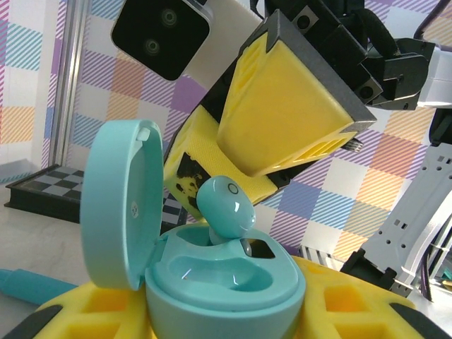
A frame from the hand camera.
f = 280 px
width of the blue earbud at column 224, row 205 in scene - 15mm
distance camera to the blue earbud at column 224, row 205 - 82mm
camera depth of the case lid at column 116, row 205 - 52mm
